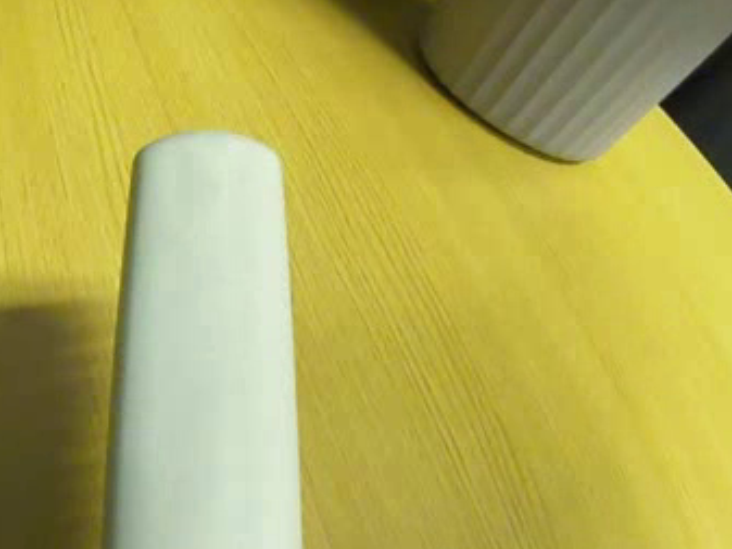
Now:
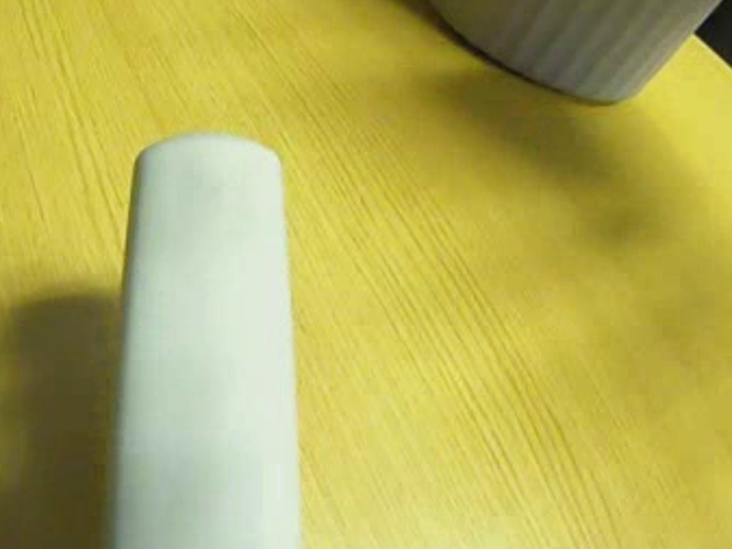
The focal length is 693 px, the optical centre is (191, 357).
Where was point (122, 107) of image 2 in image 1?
[141, 112]
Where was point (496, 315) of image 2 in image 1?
[462, 345]
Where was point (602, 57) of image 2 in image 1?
[572, 119]
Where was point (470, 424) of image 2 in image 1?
[432, 437]
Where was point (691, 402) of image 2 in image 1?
[632, 441]
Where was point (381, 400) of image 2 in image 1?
[355, 408]
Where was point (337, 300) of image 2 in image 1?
[322, 315]
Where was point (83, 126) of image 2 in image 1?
[105, 132]
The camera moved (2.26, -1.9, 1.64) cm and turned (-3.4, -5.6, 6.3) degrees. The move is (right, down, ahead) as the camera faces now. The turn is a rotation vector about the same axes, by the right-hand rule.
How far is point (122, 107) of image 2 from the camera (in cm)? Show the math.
Same point in image 1: (141, 112)
Lens distortion: too large to triangulate
Estimated depth ≈ 29.3 cm
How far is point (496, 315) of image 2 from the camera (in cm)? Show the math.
Same point in image 1: (462, 345)
Lens distortion: too large to triangulate
Estimated depth ≈ 26.5 cm
